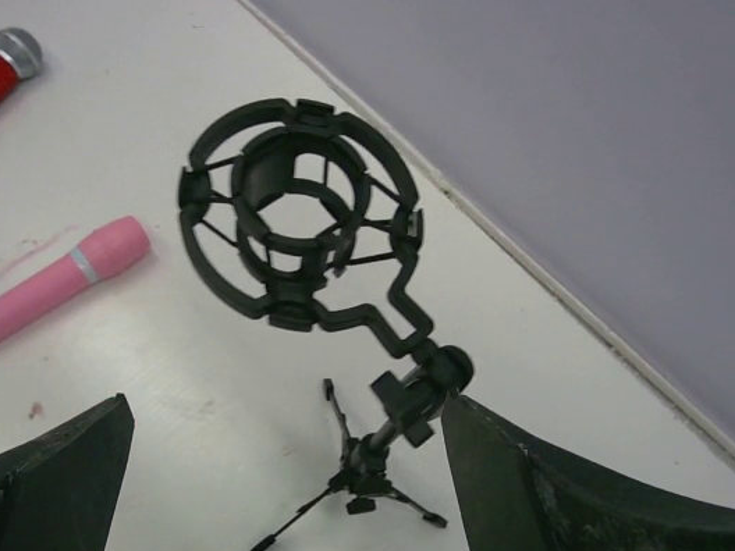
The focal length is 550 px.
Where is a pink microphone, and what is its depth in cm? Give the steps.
Location: (114, 246)
Endpoints: (18, 285), (37, 317)
Size in the image = sqrt((37 - 18)^2 + (317 - 285)^2) = 37 px
Actual size ≈ 3.4 cm
Depth = focal length * actual size / size in the image = 550 * 3.4 / 37 = 50.5 cm
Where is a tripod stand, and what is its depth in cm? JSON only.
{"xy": [365, 455], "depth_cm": 33.1}
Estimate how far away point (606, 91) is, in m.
0.423
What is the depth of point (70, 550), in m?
0.110
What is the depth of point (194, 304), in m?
0.537
